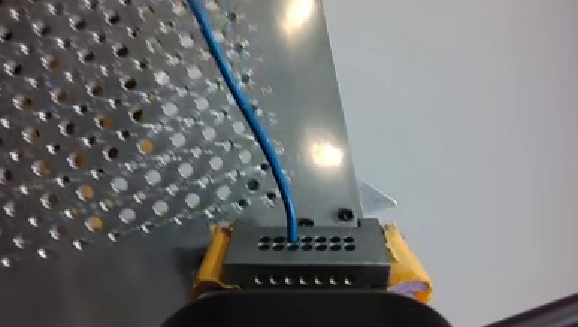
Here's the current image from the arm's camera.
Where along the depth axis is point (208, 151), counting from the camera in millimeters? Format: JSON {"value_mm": 290}
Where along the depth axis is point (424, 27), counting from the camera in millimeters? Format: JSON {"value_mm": 358}
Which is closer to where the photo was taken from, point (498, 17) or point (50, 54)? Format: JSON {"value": "point (50, 54)"}
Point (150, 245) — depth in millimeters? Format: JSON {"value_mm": 283}
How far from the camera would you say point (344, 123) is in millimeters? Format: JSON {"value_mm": 310}
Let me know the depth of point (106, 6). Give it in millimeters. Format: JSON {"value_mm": 276}
